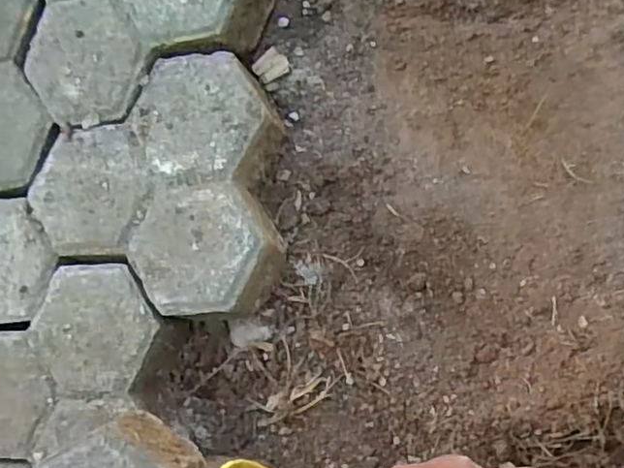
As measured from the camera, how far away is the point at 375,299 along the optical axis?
19.93 inches

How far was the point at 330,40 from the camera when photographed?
54.1 centimetres

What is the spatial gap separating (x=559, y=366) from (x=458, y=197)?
15.1 cm

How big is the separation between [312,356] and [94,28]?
0.30m

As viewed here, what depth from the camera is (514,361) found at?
46.8 centimetres

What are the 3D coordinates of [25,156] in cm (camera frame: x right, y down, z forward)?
(-22.0, -5.8, 53.5)

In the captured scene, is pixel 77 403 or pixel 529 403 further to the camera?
pixel 77 403

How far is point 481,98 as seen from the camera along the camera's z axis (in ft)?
1.67

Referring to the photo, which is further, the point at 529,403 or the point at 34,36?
the point at 34,36

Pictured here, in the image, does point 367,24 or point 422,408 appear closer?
point 422,408

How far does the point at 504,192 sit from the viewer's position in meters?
0.50

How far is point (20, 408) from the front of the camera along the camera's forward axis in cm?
50.5

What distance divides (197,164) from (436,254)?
0.632 feet

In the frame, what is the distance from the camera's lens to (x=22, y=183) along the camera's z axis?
537 millimetres

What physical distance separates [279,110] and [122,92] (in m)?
0.12

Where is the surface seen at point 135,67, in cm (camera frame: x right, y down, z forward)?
(-12.9, -12.2, 51.4)

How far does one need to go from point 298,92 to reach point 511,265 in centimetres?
22.0

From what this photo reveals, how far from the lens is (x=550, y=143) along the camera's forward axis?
0.49 m

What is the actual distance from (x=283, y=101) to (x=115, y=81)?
12.7cm

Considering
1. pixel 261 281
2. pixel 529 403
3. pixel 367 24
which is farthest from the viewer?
pixel 367 24

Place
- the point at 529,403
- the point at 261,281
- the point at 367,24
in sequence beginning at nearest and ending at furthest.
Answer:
the point at 529,403 < the point at 261,281 < the point at 367,24

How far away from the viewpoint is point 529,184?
49.2 centimetres

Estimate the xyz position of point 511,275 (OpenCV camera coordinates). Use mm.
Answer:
(154, 32, 489)
